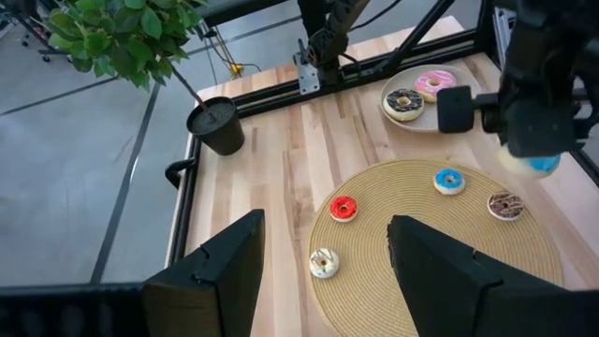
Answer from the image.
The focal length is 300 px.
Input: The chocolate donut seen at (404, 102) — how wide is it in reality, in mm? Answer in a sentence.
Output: The width across the chocolate donut seen at (404, 102) works out to 80 mm.
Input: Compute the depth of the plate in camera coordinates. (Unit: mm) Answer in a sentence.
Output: Along the camera's viewing axis, the plate is 615 mm out.
